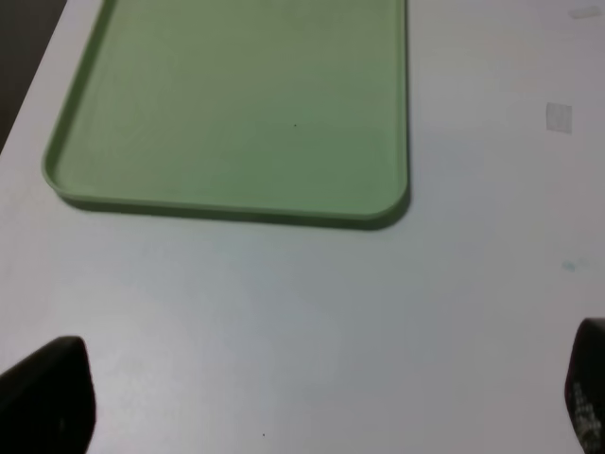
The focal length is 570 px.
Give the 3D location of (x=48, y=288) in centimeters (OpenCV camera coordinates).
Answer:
(-17.0, 4.4, 39.0)

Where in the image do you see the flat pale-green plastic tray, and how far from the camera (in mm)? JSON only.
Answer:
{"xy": [236, 113], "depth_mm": 470}

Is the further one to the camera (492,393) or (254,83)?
(254,83)

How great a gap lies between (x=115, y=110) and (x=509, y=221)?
32.0cm

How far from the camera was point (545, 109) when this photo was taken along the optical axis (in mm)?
477

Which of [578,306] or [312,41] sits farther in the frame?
[312,41]

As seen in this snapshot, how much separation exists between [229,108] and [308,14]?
13.2 cm

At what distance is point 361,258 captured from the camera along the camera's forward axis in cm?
40.4

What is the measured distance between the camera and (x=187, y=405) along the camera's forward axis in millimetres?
351

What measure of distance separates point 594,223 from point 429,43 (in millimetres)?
211

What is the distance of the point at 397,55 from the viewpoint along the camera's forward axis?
505 mm

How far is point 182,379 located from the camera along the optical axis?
35.9 centimetres

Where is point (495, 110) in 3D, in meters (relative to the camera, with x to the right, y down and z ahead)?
(0.160, -0.093, 0.476)

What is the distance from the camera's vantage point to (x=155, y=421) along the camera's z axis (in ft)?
1.135

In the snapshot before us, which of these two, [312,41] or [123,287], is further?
[312,41]

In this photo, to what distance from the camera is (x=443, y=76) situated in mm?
497

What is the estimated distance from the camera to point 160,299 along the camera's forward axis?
15.22 inches

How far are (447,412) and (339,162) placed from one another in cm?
19.6
